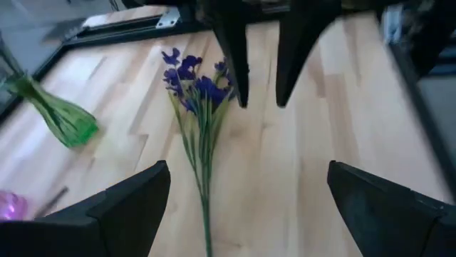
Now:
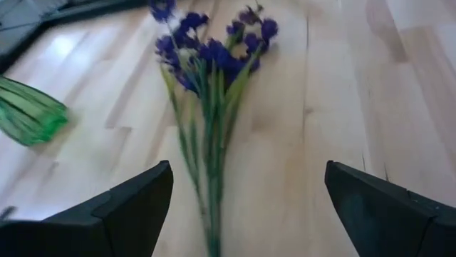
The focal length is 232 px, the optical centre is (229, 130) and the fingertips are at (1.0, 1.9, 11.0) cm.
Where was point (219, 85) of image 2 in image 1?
[209, 108]
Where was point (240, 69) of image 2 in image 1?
[223, 97]
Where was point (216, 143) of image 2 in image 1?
[207, 147]
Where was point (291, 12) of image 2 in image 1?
[261, 54]
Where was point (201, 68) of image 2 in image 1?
[197, 95]
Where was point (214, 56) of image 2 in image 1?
[206, 88]
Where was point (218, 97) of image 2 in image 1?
[208, 116]
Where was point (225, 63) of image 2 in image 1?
[213, 93]
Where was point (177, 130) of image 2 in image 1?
[181, 137]
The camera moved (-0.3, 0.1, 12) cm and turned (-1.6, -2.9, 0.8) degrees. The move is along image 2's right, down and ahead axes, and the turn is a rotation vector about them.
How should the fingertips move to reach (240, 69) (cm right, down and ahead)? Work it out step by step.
Same point in image 1: (223, 97)
Lens distortion: small
Corrected for the turn = (223, 97) rotated by (1.6, 2.9, -0.8) degrees = (234, 90)
Shift in y = 90 - 69 = 21 px
Pixels from centre = 90 - 130 = -40 px
Depth = (focal length · move down - pixels from centre · move ahead) / shift = (232 · 0.1 - (-40) · 12) / 21 = (23.2 - (-480)) / 21 = 503.2 / 21 = 24.0 cm
Right of the camera = (x - centre x) · depth / focal length = (240 - 229) · 24.0 / 232 = 1.1 cm
Down from the camera = (y - centre y) · depth / focal length = (69 - 130) · 24.0 / 232 = -6.3 cm
Offset = (right, down, depth) - fingertips = (1.1, -6.3, 24.0) - (1.0, 1.9, 11.0) = (0.1, -8.2, 13.0) cm
Between the fingers? no
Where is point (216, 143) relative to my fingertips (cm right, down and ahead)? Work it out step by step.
Same point in image 1: (207, 147)
Lens distortion: small
Corrected for the turn = (207, 147) rotated by (1.6, 2.9, -0.8) degrees = (219, 141)
Shift in x = 219 - 216 = 3 px, too small to triangulate
Depth by eye ≈ 20.4 cm
Right of the camera = (x - centre x) · depth / focal length = (216 - 229) · 20.4 / 232 = -1.1 cm
Down from the camera = (y - centre y) · depth / focal length = (143 - 130) · 20.4 / 232 = 1.1 cm
Offset = (right, down, depth) - fingertips = (-1.1, 1.1, 20.4) - (1.0, 1.9, 11.0) = (-2.1, -0.8, 9.4) cm
Between the fingers? no
